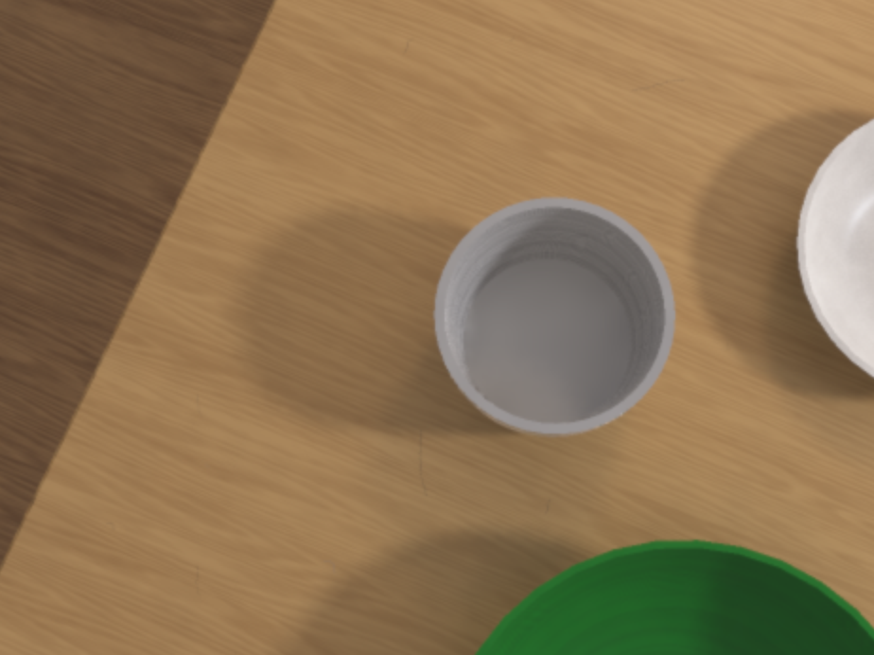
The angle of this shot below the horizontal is 79°.
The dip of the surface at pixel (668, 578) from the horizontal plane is 53°.
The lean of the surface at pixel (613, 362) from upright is 90°.
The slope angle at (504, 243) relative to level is 84°.
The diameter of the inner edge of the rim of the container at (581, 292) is 9 centimeters.
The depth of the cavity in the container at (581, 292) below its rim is 6 centimeters.
